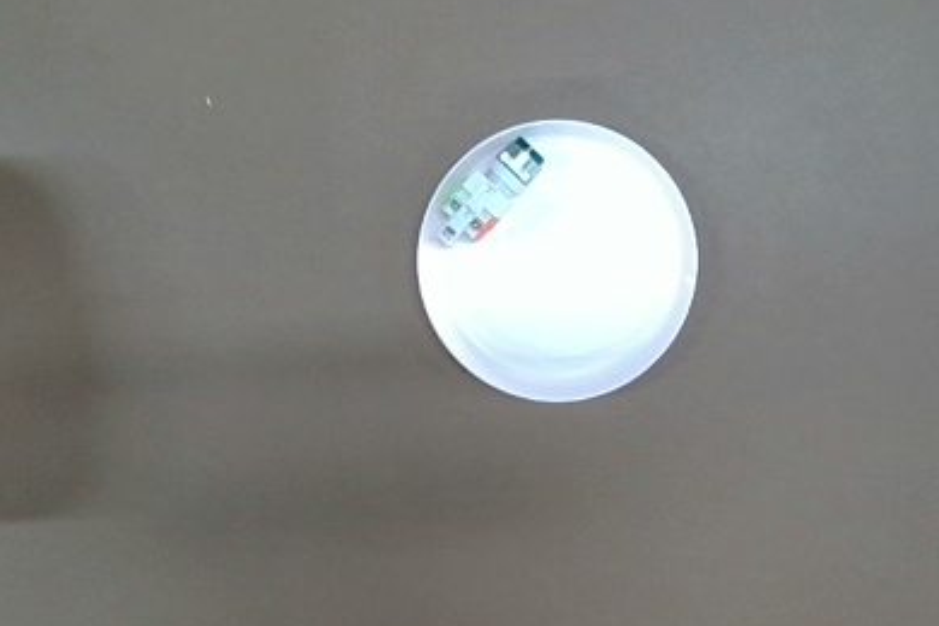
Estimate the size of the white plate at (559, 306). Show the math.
Real size: about 18.3 cm
Edges: (458, 162), (656, 360)
Apparent size = sqrt((656 - 458)^2 + (360 - 162)^2) = 280 px
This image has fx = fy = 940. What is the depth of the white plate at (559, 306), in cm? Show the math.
Depth = focal length * real size / apparent size = 940 * 18.3 / 280 = 61.4 cm
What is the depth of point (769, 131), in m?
0.61
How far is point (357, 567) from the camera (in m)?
0.67
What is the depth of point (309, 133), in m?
0.62
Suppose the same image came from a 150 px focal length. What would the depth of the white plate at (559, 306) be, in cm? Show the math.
Depth = focal length * real size / apparent size = 150 * 18.3 / 280 = 9.8 cm
